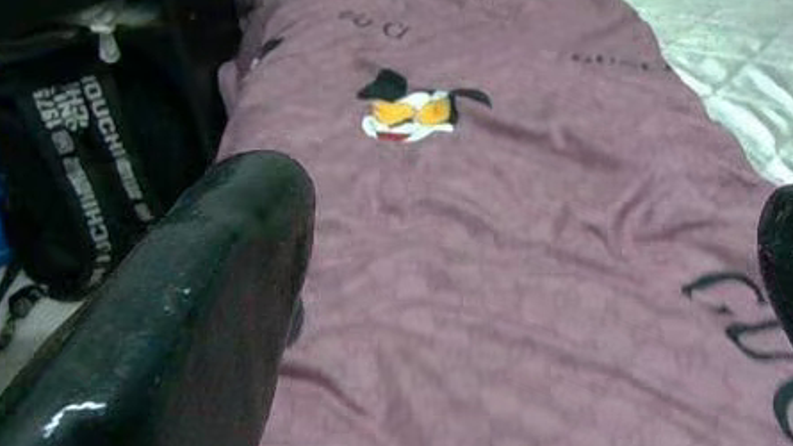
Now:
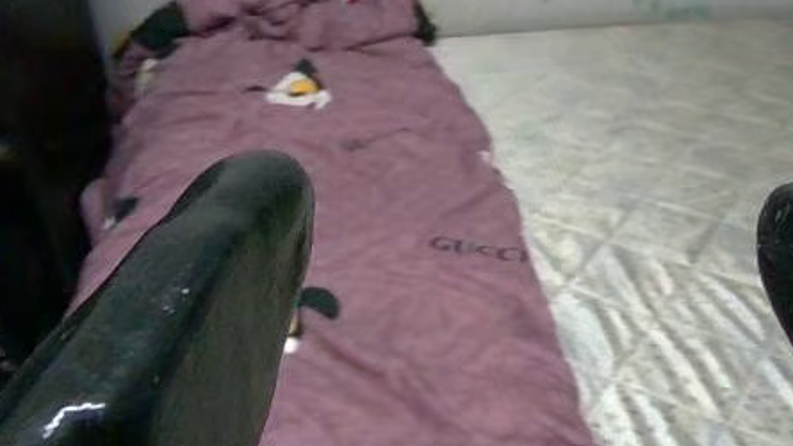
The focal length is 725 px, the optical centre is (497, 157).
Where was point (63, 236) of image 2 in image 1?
[203, 108]
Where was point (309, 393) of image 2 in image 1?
[474, 150]
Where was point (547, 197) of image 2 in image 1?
[682, 33]
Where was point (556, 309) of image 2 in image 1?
[708, 105]
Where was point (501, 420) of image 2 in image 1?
[672, 165]
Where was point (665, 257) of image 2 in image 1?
out of view
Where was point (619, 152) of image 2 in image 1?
out of view
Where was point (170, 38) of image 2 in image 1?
out of view
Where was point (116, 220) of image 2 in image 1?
[260, 57]
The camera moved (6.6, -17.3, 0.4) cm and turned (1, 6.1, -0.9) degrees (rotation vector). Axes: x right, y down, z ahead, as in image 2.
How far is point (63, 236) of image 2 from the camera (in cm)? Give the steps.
Same point in image 1: (203, 108)
Lens distortion: small
Corrected for the turn = (203, 108) rotated by (-1, -6.1, 0.9) degrees = (110, 113)
Shift in y = 113 - 236 = -123 px
Pixels from centre = 113 - 157 = -44 px
Depth = (focal length * move down - pixels from centre * move ahead) / shift = (725 * (-17.3) - (-44) * 0.4) / (-123) = (-12542.5 - (-17.6)) / (-123) = -12524.9 / (-123) = 101.8 cm
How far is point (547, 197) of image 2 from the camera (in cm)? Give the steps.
Same point in image 1: (682, 33)
Lens distortion: small
Corrected for the turn = (682, 33) rotated by (-1, -6.1, 0.9) degrees = (603, 51)
Shift in y = 51 - 197 = -146 px
Pixels from centre = 51 - 157 = -106 px
Depth = (focal length * move down - pixels from centre * move ahead) / shift = (725 * (-17.3) - (-106) * 0.4) / (-146) = (-12542.5 - (-42.4)) / (-146) = -12500.1 / (-146) = 85.6 cm
